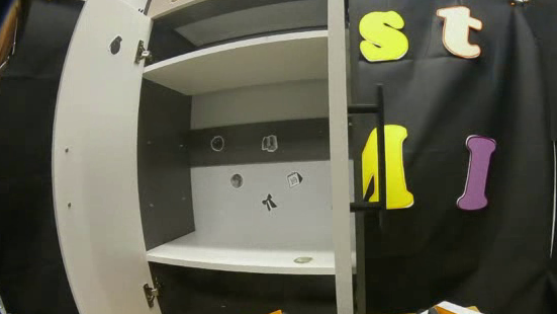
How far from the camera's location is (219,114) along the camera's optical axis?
2.895 ft

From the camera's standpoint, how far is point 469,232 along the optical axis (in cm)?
84.2

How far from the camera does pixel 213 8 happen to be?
623 mm

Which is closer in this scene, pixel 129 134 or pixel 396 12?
pixel 129 134

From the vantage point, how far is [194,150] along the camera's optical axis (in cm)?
89.5

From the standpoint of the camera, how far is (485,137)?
2.787 ft

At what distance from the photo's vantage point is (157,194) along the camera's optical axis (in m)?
0.732

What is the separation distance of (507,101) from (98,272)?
4.321 ft

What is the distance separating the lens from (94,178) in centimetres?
52.3

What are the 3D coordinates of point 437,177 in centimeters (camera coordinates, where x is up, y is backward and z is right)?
(-6.2, -87.4, 49.5)

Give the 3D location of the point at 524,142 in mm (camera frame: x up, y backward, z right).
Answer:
(104, -813, 836)

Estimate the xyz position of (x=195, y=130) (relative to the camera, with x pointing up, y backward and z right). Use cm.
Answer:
(9.9, -89.5, -25.3)

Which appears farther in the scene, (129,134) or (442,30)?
(442,30)

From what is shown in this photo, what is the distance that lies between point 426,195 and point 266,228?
1.663 ft

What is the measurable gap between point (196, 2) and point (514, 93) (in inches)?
41.82

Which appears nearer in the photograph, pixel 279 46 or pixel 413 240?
pixel 279 46

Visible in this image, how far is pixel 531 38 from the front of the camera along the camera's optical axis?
0.813 metres

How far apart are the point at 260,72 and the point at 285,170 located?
12.10 inches

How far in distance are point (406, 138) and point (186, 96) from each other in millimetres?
690

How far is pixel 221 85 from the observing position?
2.662ft

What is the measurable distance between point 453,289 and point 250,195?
78.0 cm
